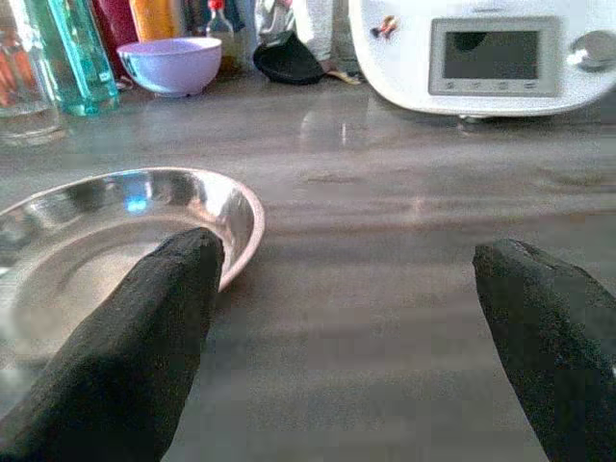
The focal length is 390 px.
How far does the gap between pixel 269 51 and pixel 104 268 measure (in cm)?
45.2

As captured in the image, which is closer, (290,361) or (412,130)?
(290,361)

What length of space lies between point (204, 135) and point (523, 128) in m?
0.306

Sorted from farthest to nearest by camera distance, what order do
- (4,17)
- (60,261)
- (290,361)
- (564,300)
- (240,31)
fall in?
(240,31)
(4,17)
(60,261)
(290,361)
(564,300)

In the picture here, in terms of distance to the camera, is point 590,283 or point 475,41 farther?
point 475,41

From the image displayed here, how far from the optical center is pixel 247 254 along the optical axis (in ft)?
0.553

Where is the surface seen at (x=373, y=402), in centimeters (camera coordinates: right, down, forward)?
(2.3, 6.4, 14.0)

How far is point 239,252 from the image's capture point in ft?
0.659

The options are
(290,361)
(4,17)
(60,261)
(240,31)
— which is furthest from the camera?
(240,31)

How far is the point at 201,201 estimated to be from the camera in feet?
0.750

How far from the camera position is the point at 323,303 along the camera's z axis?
0.598 ft

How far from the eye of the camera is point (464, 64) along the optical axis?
377 millimetres

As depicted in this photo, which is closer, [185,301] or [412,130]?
[185,301]

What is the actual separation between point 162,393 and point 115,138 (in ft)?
1.266

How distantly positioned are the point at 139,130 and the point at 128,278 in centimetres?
38.0

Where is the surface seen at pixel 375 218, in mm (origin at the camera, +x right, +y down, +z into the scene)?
(42, -5, 242)

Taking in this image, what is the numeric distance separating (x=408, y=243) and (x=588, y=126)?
270 mm

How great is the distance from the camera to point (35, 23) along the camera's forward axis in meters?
0.390

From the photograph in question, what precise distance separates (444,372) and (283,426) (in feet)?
0.208

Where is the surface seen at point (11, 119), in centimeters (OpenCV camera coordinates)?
(-30.1, -10.7, 39.0)

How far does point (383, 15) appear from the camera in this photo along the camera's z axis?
15.74 inches

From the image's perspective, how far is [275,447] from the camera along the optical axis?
0.128 metres

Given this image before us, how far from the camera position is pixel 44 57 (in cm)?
40.5
